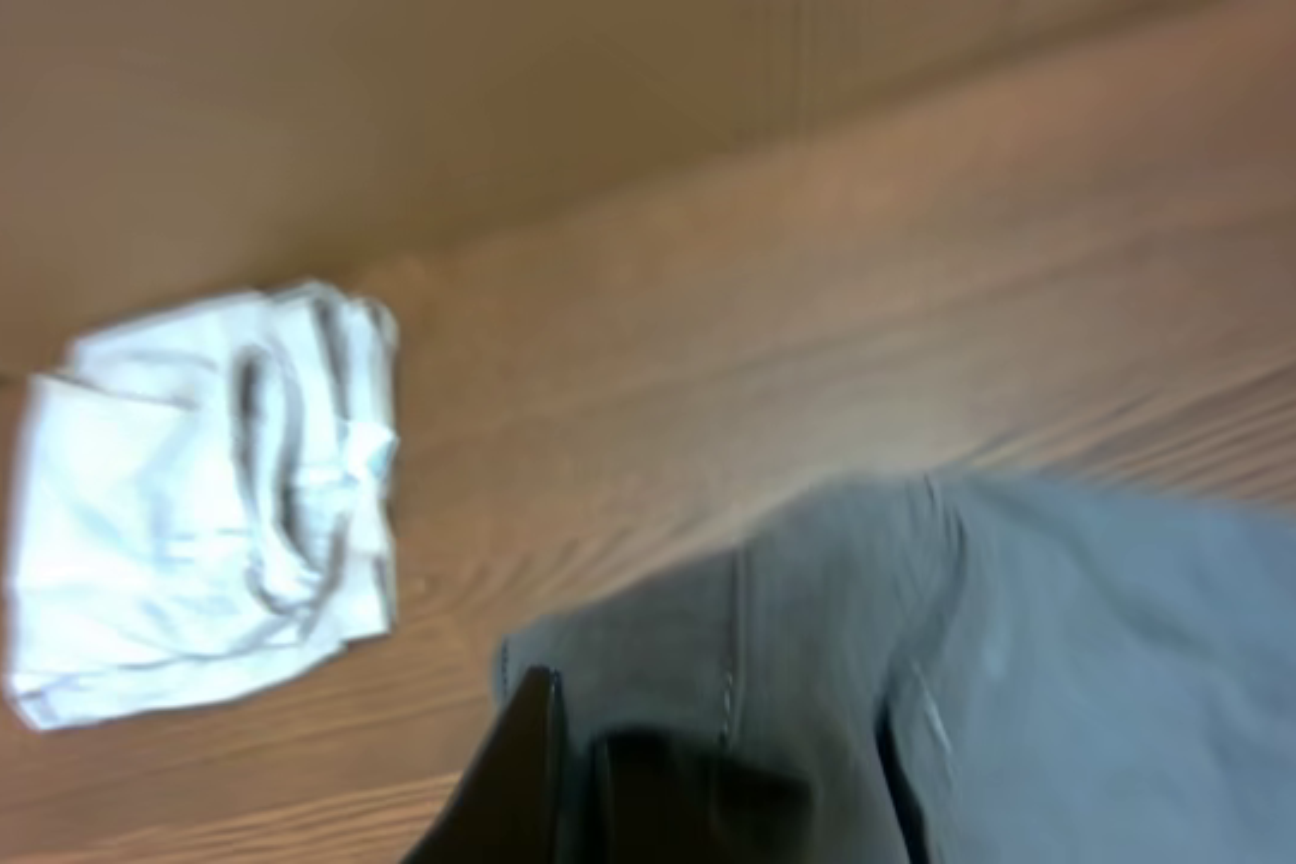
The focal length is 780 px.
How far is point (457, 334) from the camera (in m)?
0.571
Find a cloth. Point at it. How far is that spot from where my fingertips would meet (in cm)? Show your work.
Where the fingertips would meet: pixel (573, 710), depth ≈ 9.5 cm
Cloth: pixel (198, 579), depth ≈ 50.5 cm
Ahead = object depth − fingertip depth = 50.5 − 9.5 = 41.0 cm
Right of the fingertips ≈ -24.9 cm
Down from the fingertips ≈ 6.1 cm
Total distance = √(ahead² + right² + down²) = √(41.0² + (-24.9)² + 6.1²) = 48.4 cm
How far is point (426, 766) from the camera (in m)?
0.471
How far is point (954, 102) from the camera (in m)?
0.537
